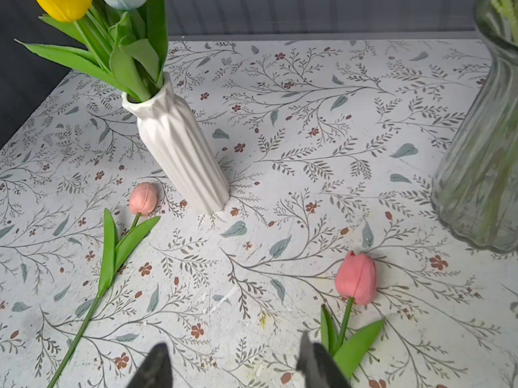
Q1. If the frame were rotated by two half-turns, where would the pink tulip at column 357, row 270 sit relative to the white vase at column 169, row 127, right or left?
A1. right

Q2. Would pulling the white vase at column 169, row 127 to the left bring it closer to the centre of the photo?
A2. no

